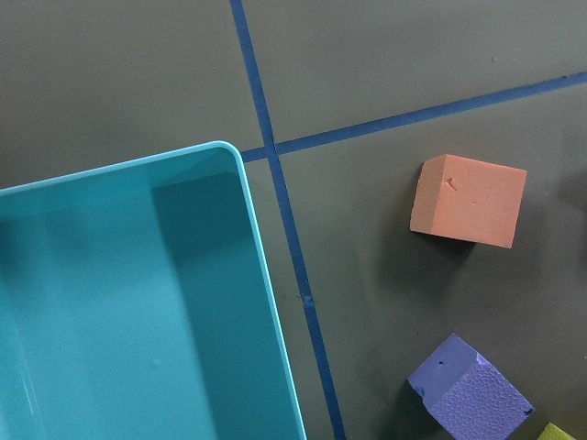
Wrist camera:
Looking through the camera, the teal tray at pixel (128, 303) is about 36.9 cm away.
Looking through the camera, the surface at (334, 298) is about 37.7 cm away.
Looking through the camera, the surface at (124, 311) is about 36.9 cm away.
Looking through the camera, the surface at (281, 190) is about 37.1 cm away.
Looking through the camera, the surface at (75, 408) is about 37.2 cm away.
Looking through the camera, the surface at (483, 328) is about 38.2 cm away.
The camera is separated from the surface at (160, 246) by 36.8 cm.
The surface at (344, 225) lies at roughly 37.4 cm from the camera.
